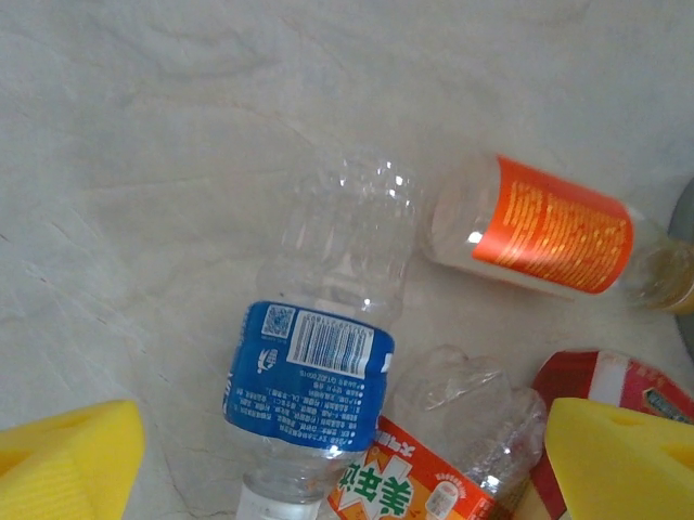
- Poking the orange-labelled bottle at (553, 228) so it moves away from the image's vertical centre line: left or right side?
- left
- Explaining to a person looking back at the camera: is the orange label at (434, 477) on their left or right relative to the blue label at (309, 379)?
- left
- Turn this photo 90° to the right: does the orange-labelled bottle at (553, 228) end up above or below the blue label at (309, 379)?
- below
- Which is safer from a crop that removes the bottom part of the photo, the blue label at (309, 379) or the orange-labelled bottle at (553, 228)?
- the orange-labelled bottle
